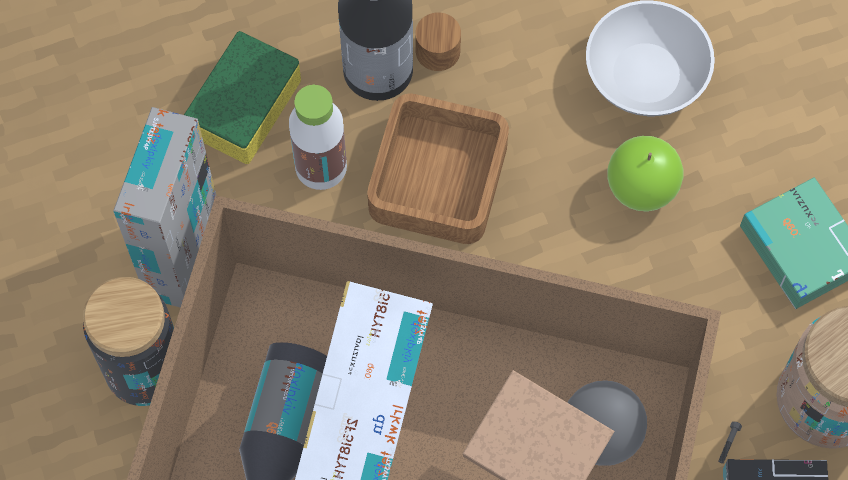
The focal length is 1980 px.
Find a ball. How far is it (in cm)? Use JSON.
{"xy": [614, 415], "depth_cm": 152.7}
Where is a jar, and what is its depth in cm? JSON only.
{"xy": [128, 336], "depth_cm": 148.2}
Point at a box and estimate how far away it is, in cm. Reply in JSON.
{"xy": [166, 202], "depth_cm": 146.6}
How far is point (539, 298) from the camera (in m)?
1.550
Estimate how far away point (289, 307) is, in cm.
163.0
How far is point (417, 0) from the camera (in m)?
1.742
